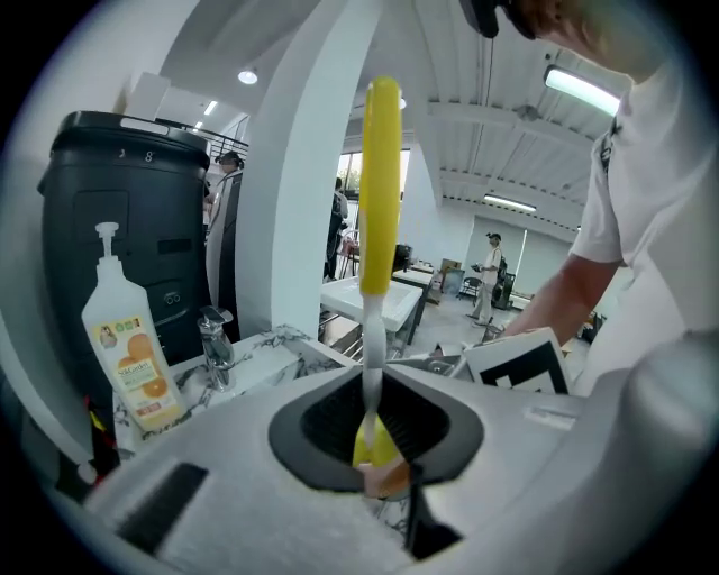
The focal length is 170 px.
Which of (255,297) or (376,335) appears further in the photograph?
(255,297)

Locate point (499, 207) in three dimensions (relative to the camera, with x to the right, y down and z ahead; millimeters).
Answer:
(3635, -2098, 3623)

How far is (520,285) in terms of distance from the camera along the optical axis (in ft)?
12.432

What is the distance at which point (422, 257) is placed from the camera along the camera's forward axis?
15.319 ft

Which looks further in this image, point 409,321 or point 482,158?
point 482,158

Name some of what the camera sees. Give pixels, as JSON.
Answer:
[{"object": "brush", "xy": [383, 167]}]

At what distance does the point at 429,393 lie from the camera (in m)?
0.065

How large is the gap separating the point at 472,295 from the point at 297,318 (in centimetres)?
482.4

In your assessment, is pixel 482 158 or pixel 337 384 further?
pixel 482 158

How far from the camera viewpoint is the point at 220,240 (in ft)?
2.378

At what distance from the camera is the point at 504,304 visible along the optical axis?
374.7 centimetres

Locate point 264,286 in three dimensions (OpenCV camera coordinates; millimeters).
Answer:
(-273, 6, 426)

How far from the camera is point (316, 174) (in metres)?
0.423

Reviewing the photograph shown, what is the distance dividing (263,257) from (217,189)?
83.5 cm

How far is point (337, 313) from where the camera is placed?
2.643 ft

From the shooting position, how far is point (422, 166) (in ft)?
13.445

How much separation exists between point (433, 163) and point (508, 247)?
3.199m

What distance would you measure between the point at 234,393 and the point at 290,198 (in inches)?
18.07
